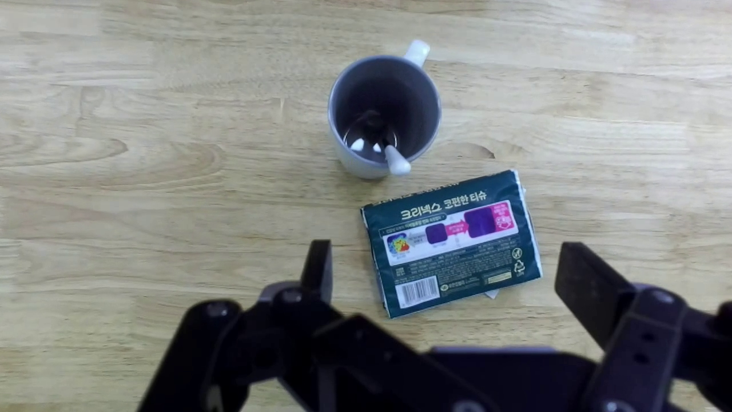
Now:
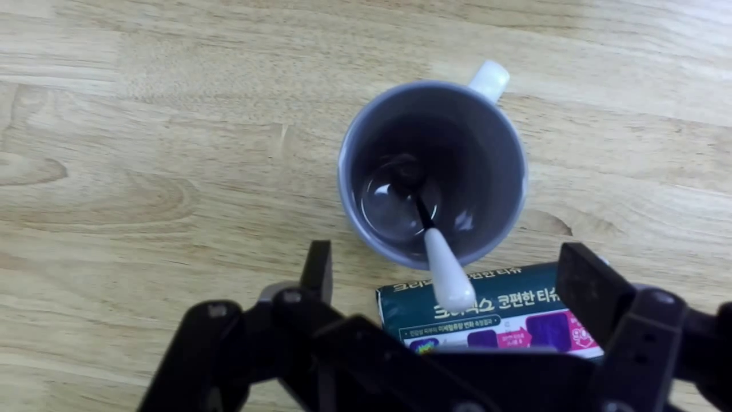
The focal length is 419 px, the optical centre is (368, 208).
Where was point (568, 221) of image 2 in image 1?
[490, 148]
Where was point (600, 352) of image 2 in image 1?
[515, 231]
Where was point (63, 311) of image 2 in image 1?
[138, 246]
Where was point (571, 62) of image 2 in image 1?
[483, 34]
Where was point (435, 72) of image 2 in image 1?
[387, 51]
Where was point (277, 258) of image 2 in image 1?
[288, 194]
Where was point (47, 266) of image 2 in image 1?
[122, 216]
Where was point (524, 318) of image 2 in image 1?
[462, 213]
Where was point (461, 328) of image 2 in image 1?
[420, 224]
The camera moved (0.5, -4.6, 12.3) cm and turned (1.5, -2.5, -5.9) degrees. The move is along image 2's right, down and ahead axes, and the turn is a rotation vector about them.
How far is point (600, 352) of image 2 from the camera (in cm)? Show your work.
In image 1: (515, 231)
Lens distortion: small
Without the rotation = (515, 231) rotated by (-1.5, 2.5, 5.9) degrees = (532, 259)
Shift in y = 259 − 352 = -93 px
Pixels from centre = 259 − 208 = 51 px
Depth = (focal length × move down − pixels from centre × move ahead) ÷ shift = (419 × (-4.6) − 51 × 12.3) ÷ (-93) = (-1927.4 − 627.3) ÷ (-93) = -2554.7 ÷ (-93) = 27.5 cm
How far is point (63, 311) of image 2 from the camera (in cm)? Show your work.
In image 1: (138, 246)
Lens distortion: small
Without the rotation = (138, 246) rotated by (-1.5, 2.5, 5.9) degrees = (158, 234)
Shift in x = 158 − 63 = 95 px
Pixels from centre = 158 − 368 = -210 px
Depth = (focal length × move right − pixels from centre × move ahead) ÷ shift = (419 × 0.5 − (-210) × 12.3) ÷ 95 = (209.5 − (-2583)) ÷ 95 = 2792.5 ÷ 95 = 29.4 cm
